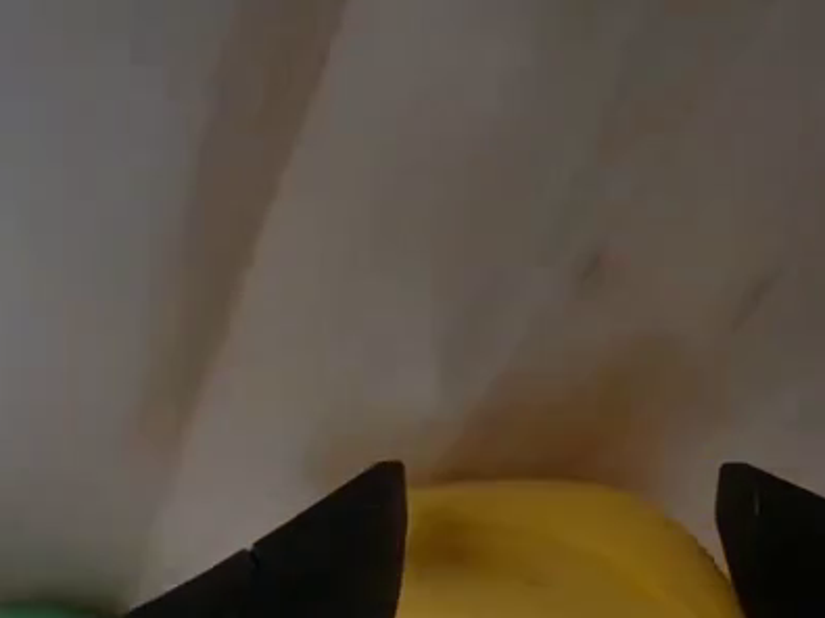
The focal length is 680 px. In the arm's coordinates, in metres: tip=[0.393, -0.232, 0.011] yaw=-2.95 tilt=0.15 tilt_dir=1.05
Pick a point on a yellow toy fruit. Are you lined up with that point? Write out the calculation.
Yellow toy fruit: pixel (560, 596)
Going straight down, the gripper lands at: (565, 484)
Gap right in the picture: about 0.000 m
Gap up in the picture: about -0.012 m
Picture right, in the arm's axes = (cos(yaw), sin(yaw)) = (cos(-2.95), sin(-2.95)) = (-0.982, -0.190)
Picture up, in the arm's axes = (-sin(yaw), cos(yaw)) = (0.190, -0.982)
Move = gap right * picture right + gap up * picture up = 0.000 * (-0.982, -0.190) + (-0.012) * (0.190, -0.982) = (-0.002, 0.012) m
Target = tip + move = (0.393, -0.232) + (-0.002, 0.012) = (0.391, -0.220) m
Length of the move = sqrt((-0.002)^2 + 0.012^2) = 0.012 m
Lined up (within 0.02 m)? 0.012 < 0.02, so yes
